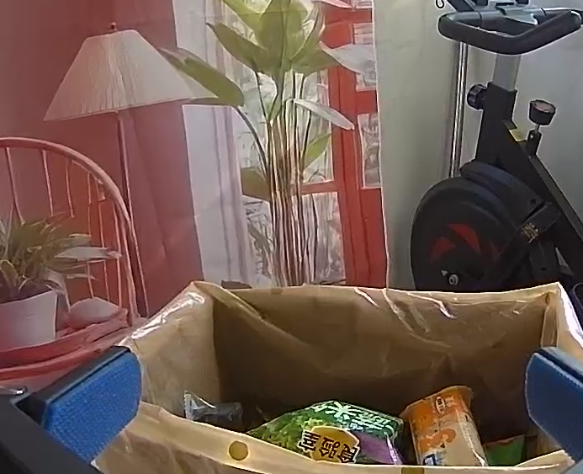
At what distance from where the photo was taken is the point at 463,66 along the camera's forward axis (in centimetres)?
158.8

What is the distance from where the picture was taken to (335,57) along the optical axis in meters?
1.084

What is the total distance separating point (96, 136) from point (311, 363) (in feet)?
1.888

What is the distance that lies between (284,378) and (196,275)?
0.581 meters

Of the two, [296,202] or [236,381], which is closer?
[236,381]

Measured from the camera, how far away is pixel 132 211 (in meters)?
0.979

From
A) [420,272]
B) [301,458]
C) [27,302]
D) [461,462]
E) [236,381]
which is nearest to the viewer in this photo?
[301,458]

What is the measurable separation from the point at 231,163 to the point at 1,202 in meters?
0.385

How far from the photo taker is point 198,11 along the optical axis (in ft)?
3.068

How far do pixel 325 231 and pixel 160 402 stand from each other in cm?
76.2

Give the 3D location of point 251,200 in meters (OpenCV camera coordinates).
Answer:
(-0.070, -0.062, 1.080)

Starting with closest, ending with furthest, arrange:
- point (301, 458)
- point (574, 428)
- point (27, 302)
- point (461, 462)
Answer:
point (574, 428) < point (301, 458) < point (461, 462) < point (27, 302)

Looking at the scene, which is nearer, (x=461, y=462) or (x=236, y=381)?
(x=461, y=462)

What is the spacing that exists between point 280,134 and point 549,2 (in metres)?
0.767

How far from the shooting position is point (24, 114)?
0.848 meters

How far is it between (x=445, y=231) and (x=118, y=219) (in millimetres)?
787

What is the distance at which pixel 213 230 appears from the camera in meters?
1.061

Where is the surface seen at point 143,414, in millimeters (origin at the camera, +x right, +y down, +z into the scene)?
(-83, 100, 336)

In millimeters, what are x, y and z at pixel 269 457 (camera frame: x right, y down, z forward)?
(-12, 112, 305)

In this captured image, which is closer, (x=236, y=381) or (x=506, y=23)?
(x=236, y=381)

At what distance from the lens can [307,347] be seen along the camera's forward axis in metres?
0.502

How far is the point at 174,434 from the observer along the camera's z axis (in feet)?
1.082

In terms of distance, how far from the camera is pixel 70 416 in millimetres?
97
